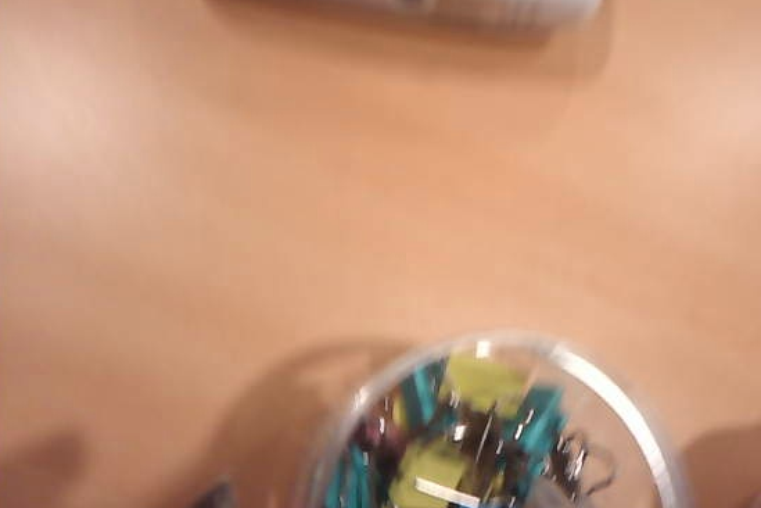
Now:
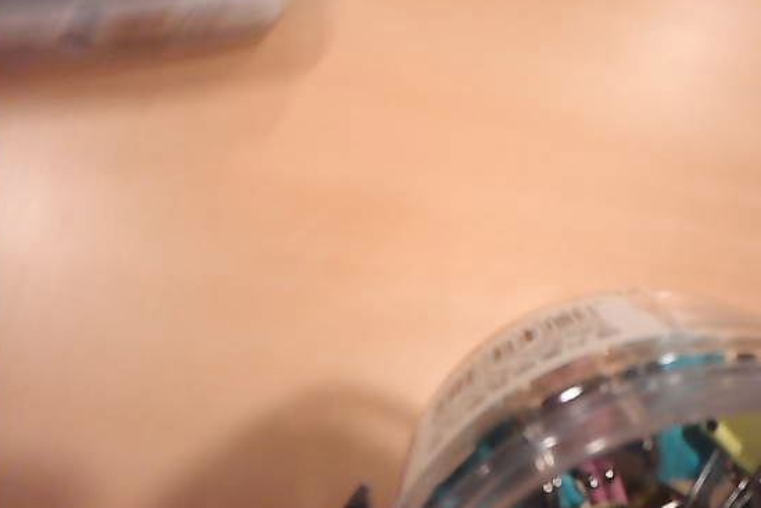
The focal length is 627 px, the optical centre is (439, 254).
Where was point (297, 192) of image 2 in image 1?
[562, 204]
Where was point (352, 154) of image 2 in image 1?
[617, 179]
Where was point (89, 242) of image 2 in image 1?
[366, 208]
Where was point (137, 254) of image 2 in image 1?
[409, 232]
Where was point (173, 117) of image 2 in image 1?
[460, 101]
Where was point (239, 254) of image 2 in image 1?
[501, 255]
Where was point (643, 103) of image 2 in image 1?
out of view
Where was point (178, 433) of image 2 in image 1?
hidden
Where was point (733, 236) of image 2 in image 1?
out of view
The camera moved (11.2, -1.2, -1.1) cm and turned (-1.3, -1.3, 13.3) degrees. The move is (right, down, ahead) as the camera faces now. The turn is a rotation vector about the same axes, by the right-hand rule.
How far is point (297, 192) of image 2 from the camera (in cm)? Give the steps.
Same point in image 1: (562, 204)
Lens distortion: small
With the camera's turn undone = (562, 204) rotated by (1.3, 1.3, -13.3) degrees = (560, 161)
Shift in x = 560 - 297 = 263 px
Pixels from centre = 560 - 439 = 121 px
Depth = (focal length * move right - pixels from centre * move ahead) / shift = (627 * 11.2 - 121 * (-1.1)) / 263 = (7022.4 - (-133.1)) / 263 = 7155.5 / 263 = 27.2 cm
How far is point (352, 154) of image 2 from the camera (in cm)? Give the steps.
Same point in image 1: (617, 179)
Lens distortion: small
With the camera's turn undone = (617, 179) rotated by (1.3, 1.3, -13.3) degrees = (609, 123)
Shift in x = 609 - 352 = 257 px
Pixels from centre = 609 - 439 = 170 px
Depth = (focal length * move right - pixels from centre * move ahead) / shift = (627 * 11.2 - 170 * (-1.1)) / 257 = (7022.4 - (-187)) / 257 = 7209.4 / 257 = 28.1 cm
